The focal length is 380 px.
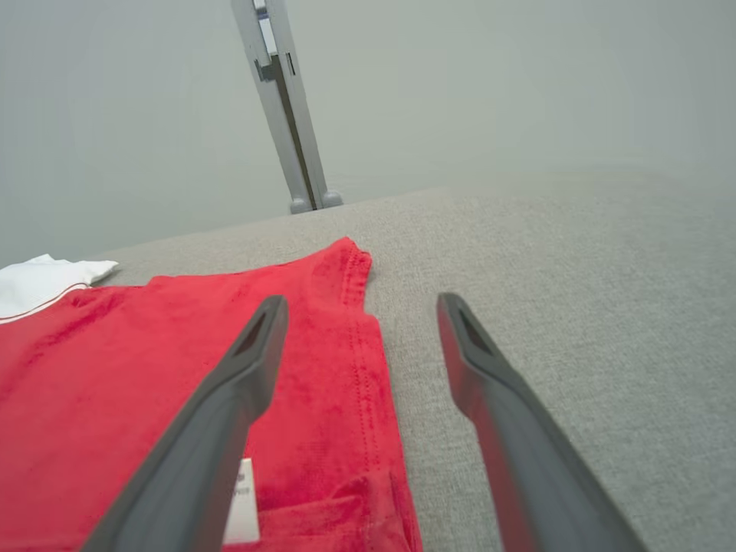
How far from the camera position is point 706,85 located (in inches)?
27.01

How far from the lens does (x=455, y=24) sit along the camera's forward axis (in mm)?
626

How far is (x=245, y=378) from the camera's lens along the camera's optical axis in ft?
0.258

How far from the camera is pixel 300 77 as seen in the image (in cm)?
66.3

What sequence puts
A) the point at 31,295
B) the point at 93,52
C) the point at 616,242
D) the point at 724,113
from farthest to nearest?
1. the point at 724,113
2. the point at 93,52
3. the point at 31,295
4. the point at 616,242

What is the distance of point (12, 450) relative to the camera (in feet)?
0.664

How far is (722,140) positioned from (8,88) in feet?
4.433

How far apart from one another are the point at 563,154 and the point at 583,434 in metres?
0.717

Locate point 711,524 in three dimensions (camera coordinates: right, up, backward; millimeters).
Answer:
(127, -92, -140)

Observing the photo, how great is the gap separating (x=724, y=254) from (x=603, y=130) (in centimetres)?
57.7

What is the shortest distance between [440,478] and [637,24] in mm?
803

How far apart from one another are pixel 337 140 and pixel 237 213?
265 millimetres

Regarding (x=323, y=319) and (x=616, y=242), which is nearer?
(x=323, y=319)

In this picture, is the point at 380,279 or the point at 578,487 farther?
the point at 380,279

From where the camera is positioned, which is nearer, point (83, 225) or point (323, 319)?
point (323, 319)

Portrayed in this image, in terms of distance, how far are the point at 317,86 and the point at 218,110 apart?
0.616 ft

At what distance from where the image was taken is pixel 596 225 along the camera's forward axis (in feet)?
1.003

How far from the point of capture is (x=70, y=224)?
791mm

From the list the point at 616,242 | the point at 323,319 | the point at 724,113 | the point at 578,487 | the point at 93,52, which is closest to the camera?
the point at 578,487

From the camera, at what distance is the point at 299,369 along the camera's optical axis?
0.679 ft

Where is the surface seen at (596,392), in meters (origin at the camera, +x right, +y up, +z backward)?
(0.111, -0.056, -0.188)

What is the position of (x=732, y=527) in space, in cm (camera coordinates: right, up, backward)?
(13.4, -9.3, -13.8)

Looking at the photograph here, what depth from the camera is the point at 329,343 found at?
0.693 ft
